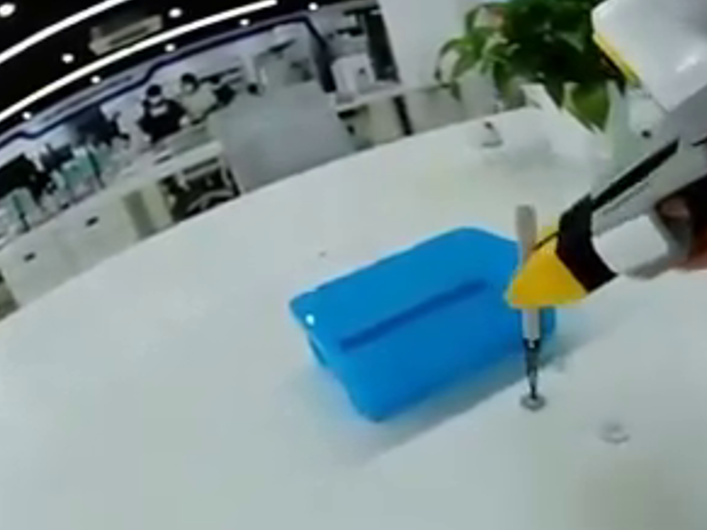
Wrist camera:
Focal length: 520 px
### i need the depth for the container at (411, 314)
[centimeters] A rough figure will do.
roughly 41 cm

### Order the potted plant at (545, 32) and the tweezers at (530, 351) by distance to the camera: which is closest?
the tweezers

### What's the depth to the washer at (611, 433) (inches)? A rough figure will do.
roughly 10 in

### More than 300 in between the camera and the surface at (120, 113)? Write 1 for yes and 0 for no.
0

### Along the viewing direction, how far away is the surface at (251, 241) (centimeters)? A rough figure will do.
roughly 77 cm

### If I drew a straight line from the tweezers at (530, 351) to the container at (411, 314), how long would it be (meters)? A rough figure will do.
roughly 0.15 m

